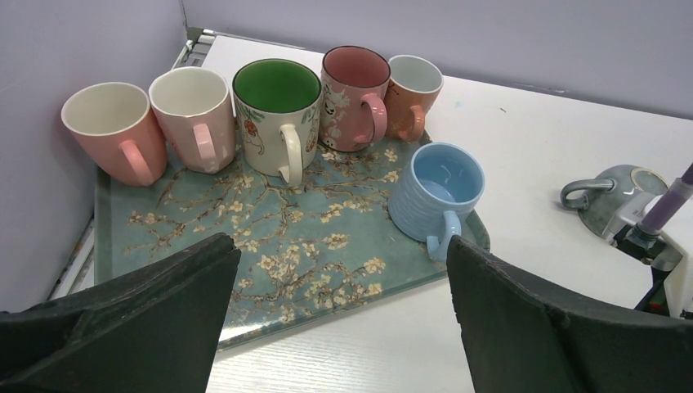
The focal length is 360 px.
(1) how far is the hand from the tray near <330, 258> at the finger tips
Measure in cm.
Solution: 27.5 centimetres
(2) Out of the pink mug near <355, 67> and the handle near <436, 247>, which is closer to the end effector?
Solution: The handle
